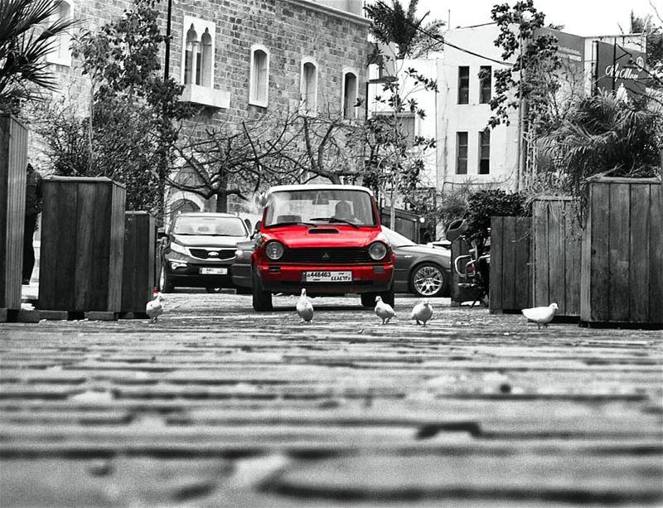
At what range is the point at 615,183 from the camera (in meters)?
9.62

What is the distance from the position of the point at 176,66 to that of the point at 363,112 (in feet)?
32.6

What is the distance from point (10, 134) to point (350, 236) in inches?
362

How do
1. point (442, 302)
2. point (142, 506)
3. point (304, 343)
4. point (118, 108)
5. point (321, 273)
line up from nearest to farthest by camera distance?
point (142, 506), point (304, 343), point (321, 273), point (442, 302), point (118, 108)

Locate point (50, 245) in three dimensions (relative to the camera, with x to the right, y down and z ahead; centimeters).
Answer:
(-207, -6, 1029)

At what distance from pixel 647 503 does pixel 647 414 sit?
91 centimetres

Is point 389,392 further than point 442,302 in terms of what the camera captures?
No

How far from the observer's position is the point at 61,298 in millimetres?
10242

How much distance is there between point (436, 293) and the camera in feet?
80.6

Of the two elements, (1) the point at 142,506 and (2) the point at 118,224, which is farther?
(2) the point at 118,224

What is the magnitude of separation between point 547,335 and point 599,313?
2.88 metres

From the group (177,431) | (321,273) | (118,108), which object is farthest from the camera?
(118,108)

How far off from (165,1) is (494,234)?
83.7ft

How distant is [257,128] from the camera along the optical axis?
3975 centimetres

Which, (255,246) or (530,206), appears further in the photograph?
(255,246)

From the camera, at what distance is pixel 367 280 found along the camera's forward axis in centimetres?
1708

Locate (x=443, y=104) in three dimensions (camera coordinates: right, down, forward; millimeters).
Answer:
(4805, -6382, 59562)

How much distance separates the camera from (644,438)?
6.53ft

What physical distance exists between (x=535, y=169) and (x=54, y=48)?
20.4 ft

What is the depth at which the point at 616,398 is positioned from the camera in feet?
8.55

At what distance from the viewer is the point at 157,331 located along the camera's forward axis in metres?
6.47

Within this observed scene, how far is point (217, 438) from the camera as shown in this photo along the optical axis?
1966 millimetres

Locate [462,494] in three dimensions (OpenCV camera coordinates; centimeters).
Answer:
(14, 26, 149)
